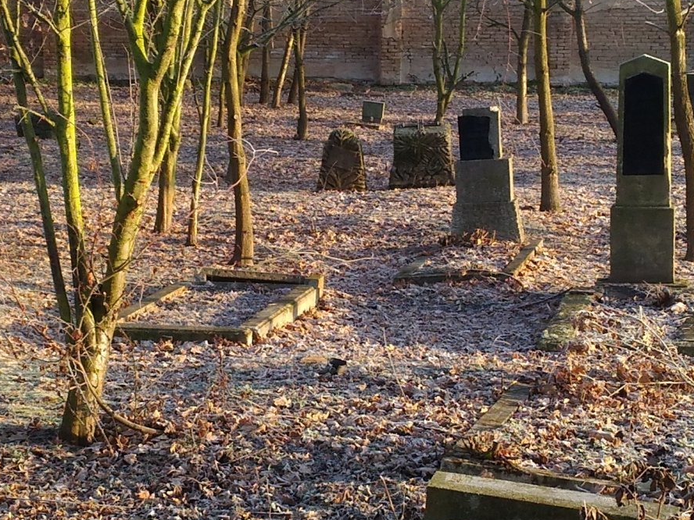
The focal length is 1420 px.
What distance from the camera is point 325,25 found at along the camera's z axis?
106 ft

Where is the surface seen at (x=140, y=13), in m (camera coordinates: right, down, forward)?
(-0.86, -1.02, 5.87)

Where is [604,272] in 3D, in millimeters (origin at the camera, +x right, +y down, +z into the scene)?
(1952, 99, 10948)

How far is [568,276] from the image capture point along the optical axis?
35.5ft

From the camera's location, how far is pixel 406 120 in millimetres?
24373

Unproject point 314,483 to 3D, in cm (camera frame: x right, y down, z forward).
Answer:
(-14, 92, 586)

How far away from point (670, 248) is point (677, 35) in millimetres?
1566

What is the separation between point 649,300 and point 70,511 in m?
5.19

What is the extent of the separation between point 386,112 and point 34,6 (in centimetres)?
2060

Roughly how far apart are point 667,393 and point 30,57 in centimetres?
351

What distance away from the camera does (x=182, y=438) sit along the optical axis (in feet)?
20.8

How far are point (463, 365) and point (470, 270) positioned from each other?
9.26 ft

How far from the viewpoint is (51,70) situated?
25.4 metres

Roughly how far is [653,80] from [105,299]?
5.54 metres

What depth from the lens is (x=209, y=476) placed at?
5.92m

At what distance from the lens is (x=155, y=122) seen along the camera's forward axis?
19.5ft

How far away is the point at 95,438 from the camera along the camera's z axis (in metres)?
6.23

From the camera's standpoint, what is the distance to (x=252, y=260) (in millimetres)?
11111

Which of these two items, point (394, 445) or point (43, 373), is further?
point (43, 373)
